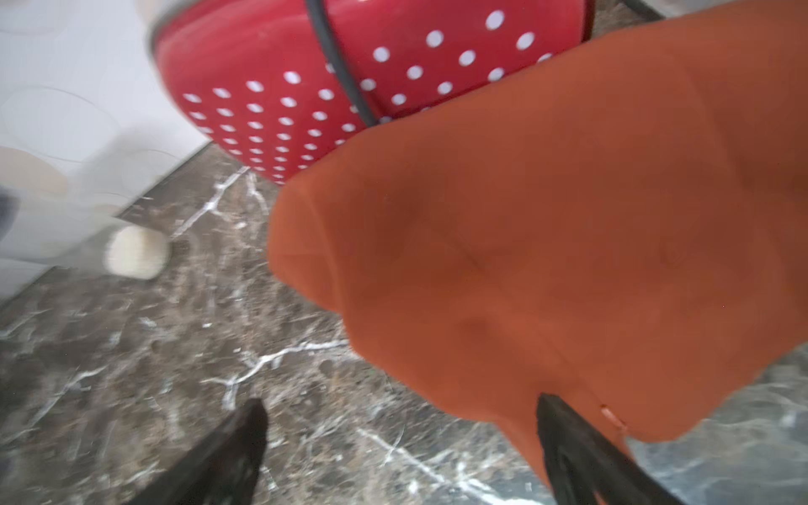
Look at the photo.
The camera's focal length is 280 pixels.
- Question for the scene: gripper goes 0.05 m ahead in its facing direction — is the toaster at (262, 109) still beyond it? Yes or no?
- Yes
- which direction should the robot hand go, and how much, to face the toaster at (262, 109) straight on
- 0.083 m left; 0.083 m up
